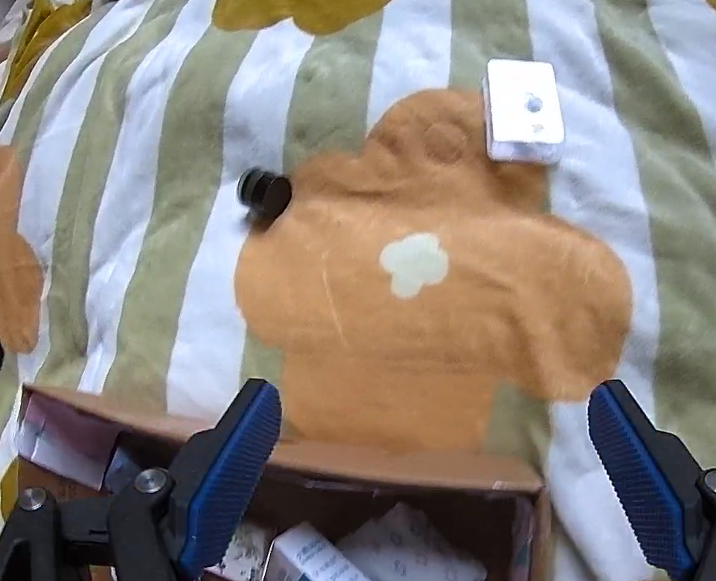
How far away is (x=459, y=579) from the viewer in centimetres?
20.4

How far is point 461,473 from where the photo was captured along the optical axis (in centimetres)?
18.1

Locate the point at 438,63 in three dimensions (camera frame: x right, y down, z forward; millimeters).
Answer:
(61, -187, 338)

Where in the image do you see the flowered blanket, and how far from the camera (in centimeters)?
(690,235), 23.7 centimeters

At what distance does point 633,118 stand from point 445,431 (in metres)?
0.273

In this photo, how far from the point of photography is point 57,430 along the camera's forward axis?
26.0cm

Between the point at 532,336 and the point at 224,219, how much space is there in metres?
0.264

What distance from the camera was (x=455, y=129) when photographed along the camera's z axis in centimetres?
31.9

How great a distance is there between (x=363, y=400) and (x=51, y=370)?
34.1cm

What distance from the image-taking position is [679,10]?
0.296 metres

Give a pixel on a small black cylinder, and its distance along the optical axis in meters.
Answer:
(265, 197), 0.344 meters

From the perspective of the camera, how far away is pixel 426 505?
248 mm

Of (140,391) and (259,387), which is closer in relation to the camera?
(259,387)

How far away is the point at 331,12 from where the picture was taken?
0.404 m

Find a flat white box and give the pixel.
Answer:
(522, 110)

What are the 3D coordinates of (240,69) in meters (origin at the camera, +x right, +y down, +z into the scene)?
(-0.121, -0.209, 0.395)

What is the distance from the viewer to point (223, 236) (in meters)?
0.367

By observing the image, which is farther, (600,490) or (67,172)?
(67,172)

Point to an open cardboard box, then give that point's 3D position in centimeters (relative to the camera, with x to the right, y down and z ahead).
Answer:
(400, 473), at (1.5, 7.6, 17.7)

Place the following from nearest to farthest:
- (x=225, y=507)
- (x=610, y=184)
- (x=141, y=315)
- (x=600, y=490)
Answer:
(x=225, y=507)
(x=600, y=490)
(x=610, y=184)
(x=141, y=315)

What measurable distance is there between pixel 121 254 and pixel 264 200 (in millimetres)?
167
